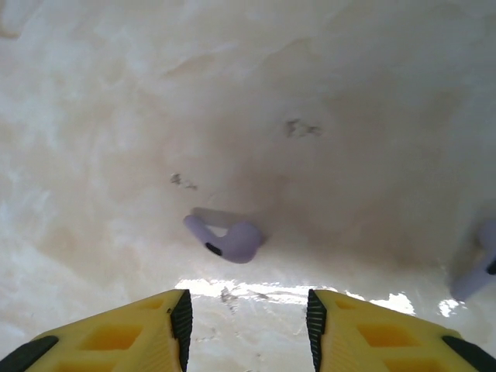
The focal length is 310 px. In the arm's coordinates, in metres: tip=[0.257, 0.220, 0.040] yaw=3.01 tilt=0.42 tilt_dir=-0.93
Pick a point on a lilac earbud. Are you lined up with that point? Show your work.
Lilac earbud: at (236, 247)
Spot straight below the gripper: (273, 264)
Gap right in the image ≈ -0.014 m
Gap up in the image ≈ 0.007 m
Image right, in the arm's axes = (cos(yaw), sin(yaw)) = (cos(3.01), sin(3.01)) = (-0.991, 0.131)
Image up, in the arm's axes = (-sin(yaw), cos(yaw)) = (-0.131, -0.991)
Move = gap right * image right + gap up * image up = -0.014 * (-0.991, 0.131) + 0.007 * (-0.131, -0.991) = (0.013, -0.009) m
New position = tip + move = (0.257, 0.220) + (0.013, -0.009) = (0.270, 0.211) m
Length of the move = sqrt(0.013^2 + (-0.009)^2) = 0.016 m
Lined up (within 0.02 m)? 0.016 < 0.02, so yes
